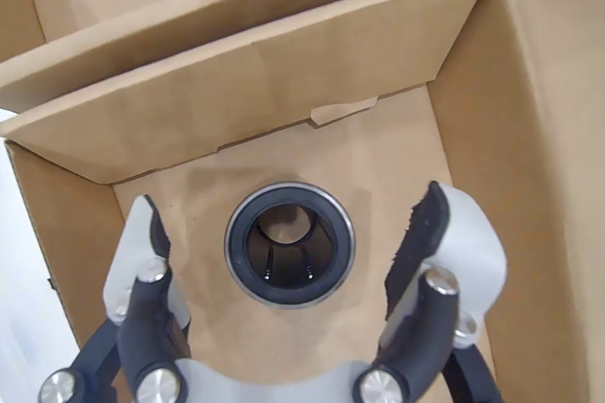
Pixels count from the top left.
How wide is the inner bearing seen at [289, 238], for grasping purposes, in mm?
Probably around 49mm.
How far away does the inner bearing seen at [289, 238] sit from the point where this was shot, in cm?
18.0cm or so.
